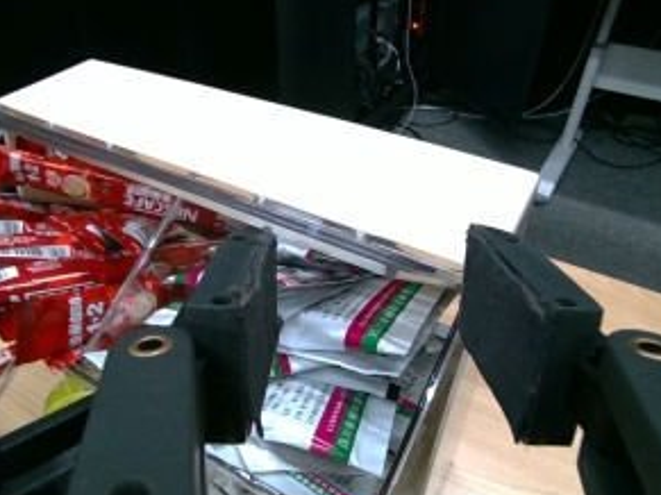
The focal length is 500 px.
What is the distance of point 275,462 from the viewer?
0.549 ft

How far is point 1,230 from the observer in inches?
9.54

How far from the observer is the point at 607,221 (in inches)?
59.73

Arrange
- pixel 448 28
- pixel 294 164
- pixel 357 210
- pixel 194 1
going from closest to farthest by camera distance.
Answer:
1. pixel 357 210
2. pixel 294 164
3. pixel 194 1
4. pixel 448 28

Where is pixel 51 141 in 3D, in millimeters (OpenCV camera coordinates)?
(-134, -51, 236)

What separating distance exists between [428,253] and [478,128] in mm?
1905

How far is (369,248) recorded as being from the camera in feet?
0.572

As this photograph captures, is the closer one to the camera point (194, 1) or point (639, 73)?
point (194, 1)

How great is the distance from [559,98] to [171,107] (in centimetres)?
192.5

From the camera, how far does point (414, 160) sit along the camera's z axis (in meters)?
0.204

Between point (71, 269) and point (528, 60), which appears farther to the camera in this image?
point (528, 60)

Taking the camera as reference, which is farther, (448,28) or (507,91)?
(448,28)

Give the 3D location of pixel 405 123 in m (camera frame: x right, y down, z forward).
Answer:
(0.300, -0.495, 1.973)

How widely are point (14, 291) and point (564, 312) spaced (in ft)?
0.687

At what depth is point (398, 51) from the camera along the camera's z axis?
1.844m

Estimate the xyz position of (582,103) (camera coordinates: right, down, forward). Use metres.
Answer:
(0.835, -0.478, 1.625)

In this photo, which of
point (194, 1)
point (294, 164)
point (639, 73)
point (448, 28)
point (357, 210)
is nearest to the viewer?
point (357, 210)

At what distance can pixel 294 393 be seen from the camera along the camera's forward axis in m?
0.187

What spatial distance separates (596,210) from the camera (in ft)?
5.114

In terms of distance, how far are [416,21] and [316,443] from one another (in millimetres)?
1973

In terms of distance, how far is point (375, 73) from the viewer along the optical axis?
1.797m

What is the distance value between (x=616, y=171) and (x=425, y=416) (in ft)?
6.053
